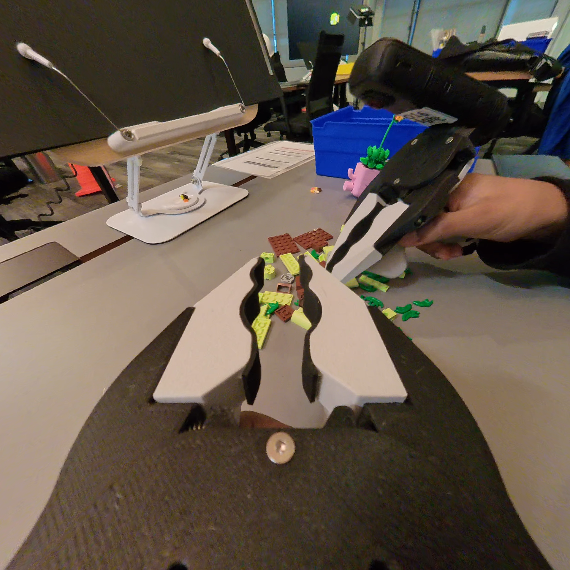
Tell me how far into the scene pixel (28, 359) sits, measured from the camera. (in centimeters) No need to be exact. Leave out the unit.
22
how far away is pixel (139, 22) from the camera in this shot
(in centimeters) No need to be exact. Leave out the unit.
28
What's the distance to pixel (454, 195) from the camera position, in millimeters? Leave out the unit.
202
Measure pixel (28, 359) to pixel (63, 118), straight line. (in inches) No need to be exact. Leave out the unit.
9
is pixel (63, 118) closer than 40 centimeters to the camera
yes
